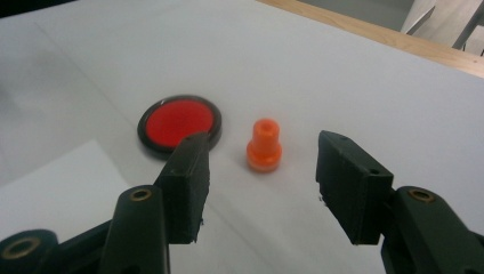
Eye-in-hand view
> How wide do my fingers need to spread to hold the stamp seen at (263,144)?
Around 2.5 cm.
